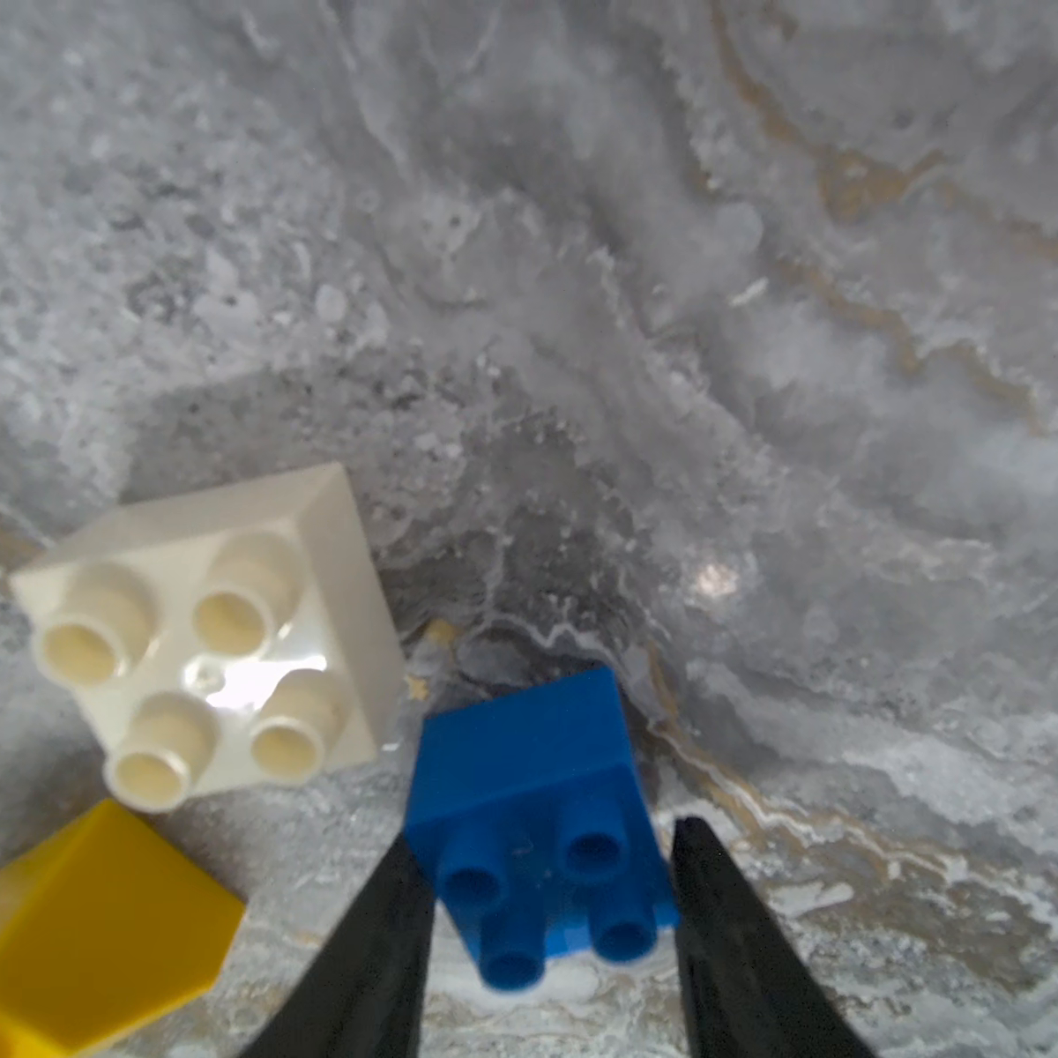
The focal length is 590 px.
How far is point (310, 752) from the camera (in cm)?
7.0
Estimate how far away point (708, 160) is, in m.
0.07
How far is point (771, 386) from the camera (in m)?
0.08
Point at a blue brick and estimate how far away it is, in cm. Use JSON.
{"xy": [530, 835], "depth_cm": 8.0}
